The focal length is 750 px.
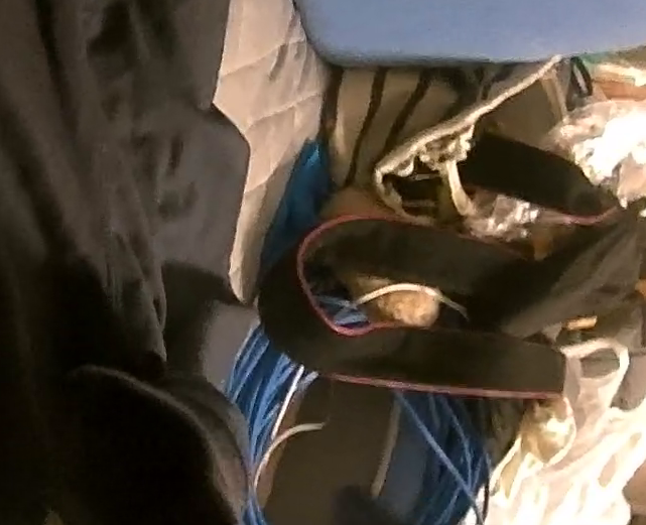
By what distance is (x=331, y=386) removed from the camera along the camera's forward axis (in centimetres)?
56.7

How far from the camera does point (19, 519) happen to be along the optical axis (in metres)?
0.198

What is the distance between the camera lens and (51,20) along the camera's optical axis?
0.209 m

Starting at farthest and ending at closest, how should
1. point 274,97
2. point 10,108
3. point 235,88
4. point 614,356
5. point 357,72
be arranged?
point 614,356, point 357,72, point 274,97, point 235,88, point 10,108

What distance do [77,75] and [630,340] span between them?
2.806 feet

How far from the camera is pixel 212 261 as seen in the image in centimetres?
32.9

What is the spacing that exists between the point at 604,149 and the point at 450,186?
0.468 ft

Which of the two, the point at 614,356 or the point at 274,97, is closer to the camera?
the point at 274,97

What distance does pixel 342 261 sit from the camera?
494mm

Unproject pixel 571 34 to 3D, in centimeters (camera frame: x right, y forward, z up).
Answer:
(17.3, 47.4, 15.5)

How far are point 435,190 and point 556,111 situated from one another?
0.376ft

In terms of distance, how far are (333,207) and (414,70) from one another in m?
0.116

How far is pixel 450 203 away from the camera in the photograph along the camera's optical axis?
0.553 m

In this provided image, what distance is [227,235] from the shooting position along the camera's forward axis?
339 millimetres

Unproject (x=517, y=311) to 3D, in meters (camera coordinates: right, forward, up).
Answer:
(0.154, 0.573, -0.036)

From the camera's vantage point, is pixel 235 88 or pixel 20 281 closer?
pixel 20 281

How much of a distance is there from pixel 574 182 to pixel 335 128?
18.9 cm

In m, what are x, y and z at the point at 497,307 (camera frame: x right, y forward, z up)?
(0.136, 0.569, -0.033)

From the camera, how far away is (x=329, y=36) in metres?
0.481

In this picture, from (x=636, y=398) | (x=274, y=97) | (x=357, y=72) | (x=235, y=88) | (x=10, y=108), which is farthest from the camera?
(x=636, y=398)

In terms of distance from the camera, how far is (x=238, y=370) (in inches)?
17.74

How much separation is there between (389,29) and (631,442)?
0.621 m

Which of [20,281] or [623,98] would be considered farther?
[623,98]
